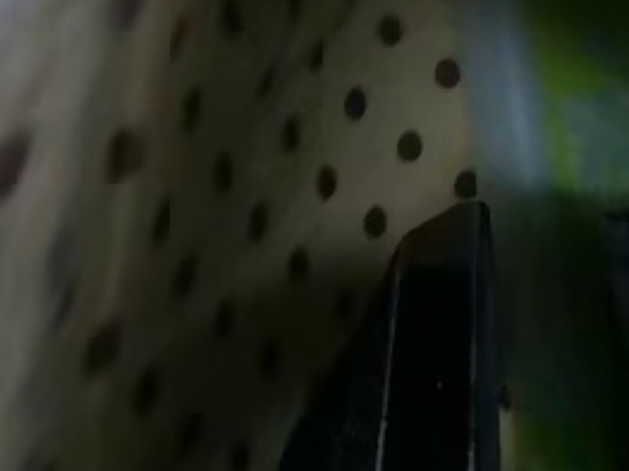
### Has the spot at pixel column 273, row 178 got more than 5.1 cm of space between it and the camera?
yes

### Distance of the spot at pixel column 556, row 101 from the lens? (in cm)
9.0 cm from the camera.

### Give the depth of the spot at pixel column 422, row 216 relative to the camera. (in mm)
That's 108 mm.

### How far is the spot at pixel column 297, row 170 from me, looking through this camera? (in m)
The depth is 0.105 m.

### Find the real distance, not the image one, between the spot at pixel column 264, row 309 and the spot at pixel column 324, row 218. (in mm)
They're about 12 mm apart.

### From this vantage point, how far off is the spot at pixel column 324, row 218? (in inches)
The camera is 4.2 in from the spot at pixel column 324, row 218.

